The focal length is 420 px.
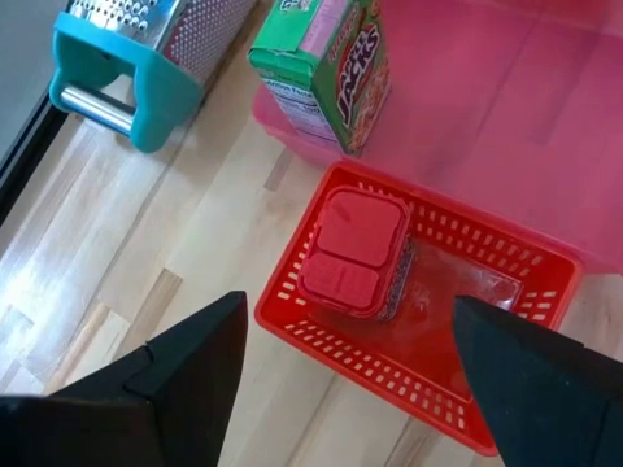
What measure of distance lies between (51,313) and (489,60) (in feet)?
1.36

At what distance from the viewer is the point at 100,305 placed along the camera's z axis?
1.156 ft

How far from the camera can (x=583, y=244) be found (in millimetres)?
268

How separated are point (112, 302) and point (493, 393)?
334 mm

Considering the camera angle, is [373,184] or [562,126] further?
[562,126]

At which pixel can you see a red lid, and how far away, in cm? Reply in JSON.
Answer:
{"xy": [347, 253], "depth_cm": 22.0}

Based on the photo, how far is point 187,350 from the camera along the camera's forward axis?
0.07 metres

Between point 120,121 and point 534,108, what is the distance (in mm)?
312

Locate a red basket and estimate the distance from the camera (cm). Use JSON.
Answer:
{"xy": [504, 280], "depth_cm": 27.2}

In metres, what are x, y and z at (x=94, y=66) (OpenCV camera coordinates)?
(-0.188, -0.145, 0.363)

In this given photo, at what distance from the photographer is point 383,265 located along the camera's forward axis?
0.21 metres

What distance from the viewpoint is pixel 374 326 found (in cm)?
28.8

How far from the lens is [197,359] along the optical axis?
0.07 m

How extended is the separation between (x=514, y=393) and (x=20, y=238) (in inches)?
17.45

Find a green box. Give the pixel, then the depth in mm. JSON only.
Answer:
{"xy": [329, 65], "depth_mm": 223}

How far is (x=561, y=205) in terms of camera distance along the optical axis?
0.909 feet

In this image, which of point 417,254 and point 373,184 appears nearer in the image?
point 373,184

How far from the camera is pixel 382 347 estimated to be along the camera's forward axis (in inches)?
11.18

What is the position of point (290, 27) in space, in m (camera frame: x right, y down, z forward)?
(-0.011, -0.103, 0.211)
